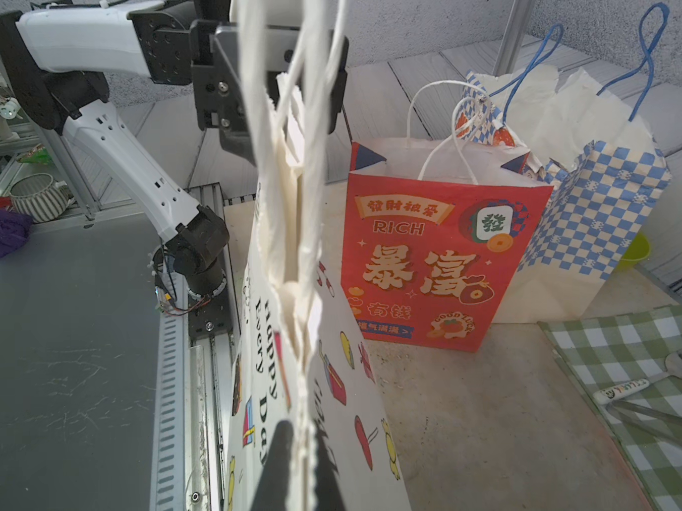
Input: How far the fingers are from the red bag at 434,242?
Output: approx. 13.5 inches
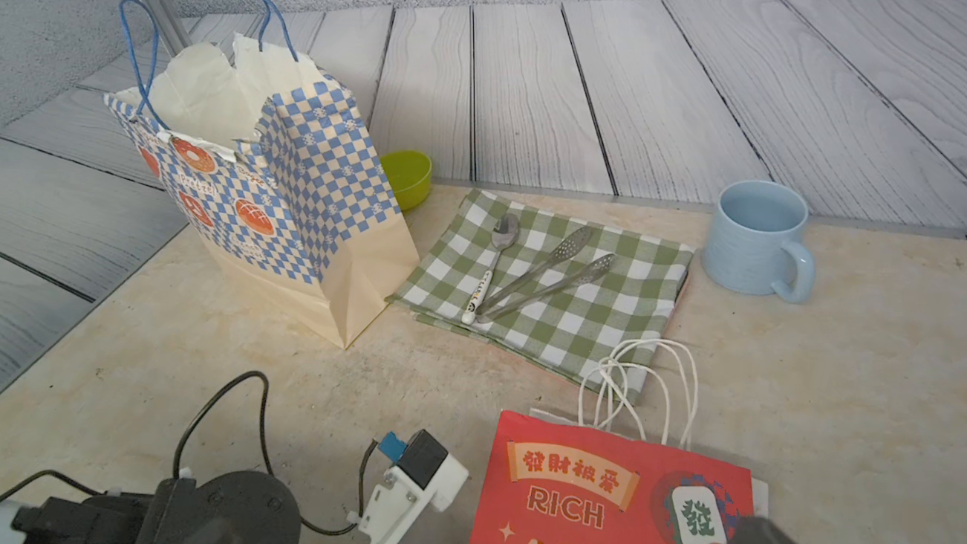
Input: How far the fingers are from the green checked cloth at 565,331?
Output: approx. 17.4 inches
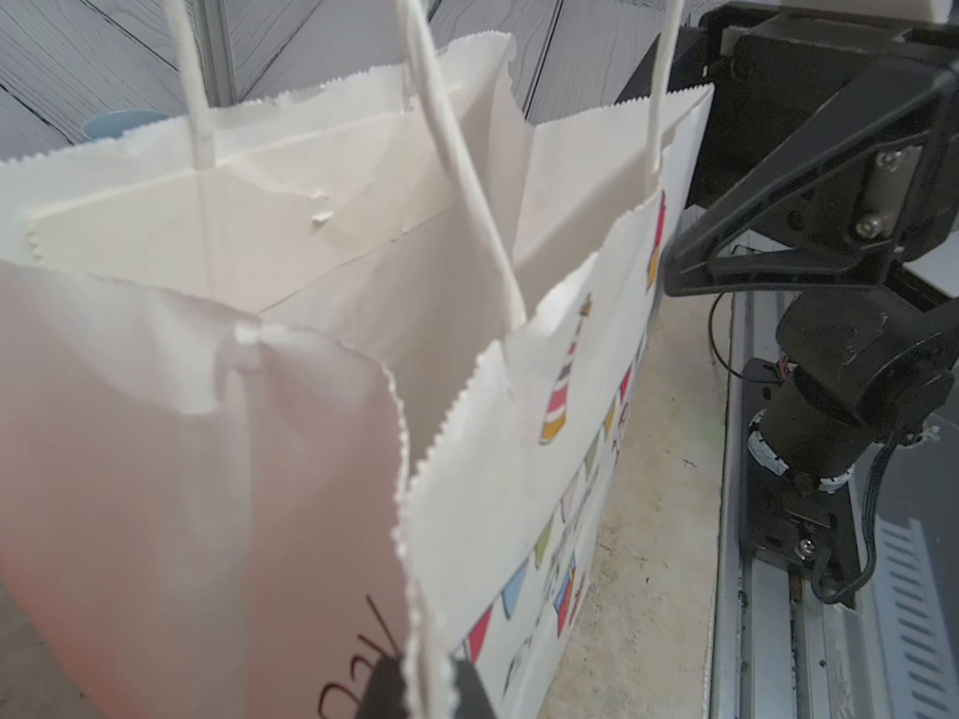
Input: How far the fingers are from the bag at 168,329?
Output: approx. 2.6 inches
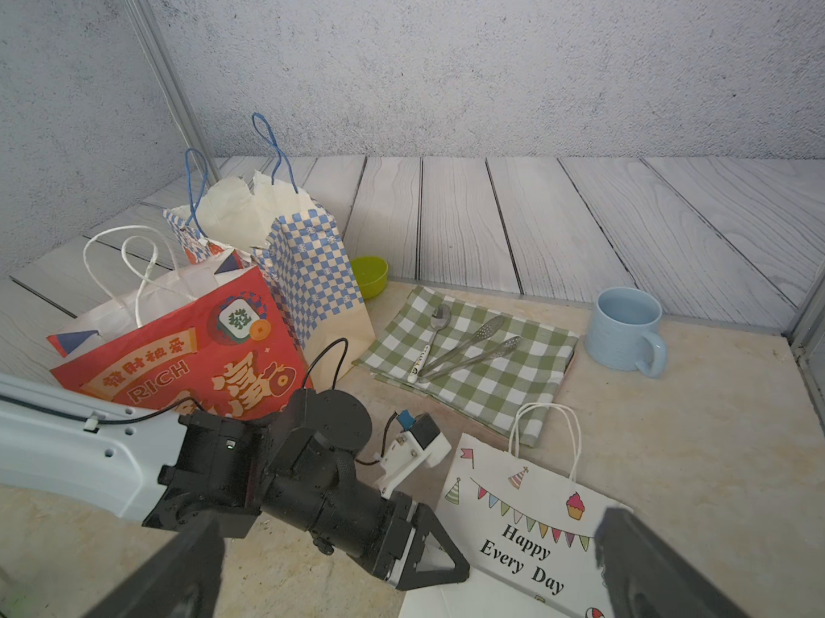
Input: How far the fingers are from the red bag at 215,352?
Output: approx. 16.1 inches
